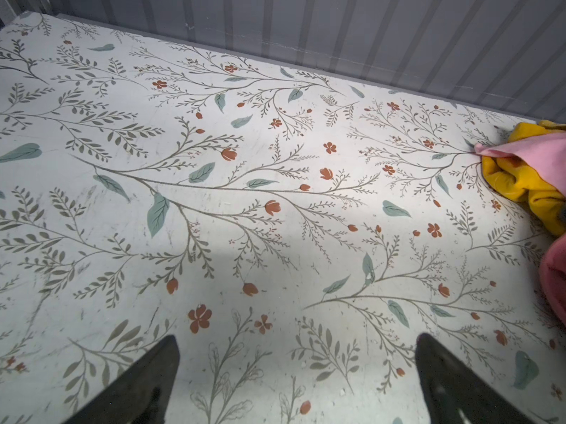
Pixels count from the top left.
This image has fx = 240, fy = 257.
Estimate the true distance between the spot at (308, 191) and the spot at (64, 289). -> 202 mm.
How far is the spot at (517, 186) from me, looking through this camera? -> 254 mm.
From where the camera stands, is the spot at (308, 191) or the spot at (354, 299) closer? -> The spot at (354, 299).
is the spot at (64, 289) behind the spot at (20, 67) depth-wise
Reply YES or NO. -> NO.
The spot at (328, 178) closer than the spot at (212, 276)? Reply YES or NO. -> NO.
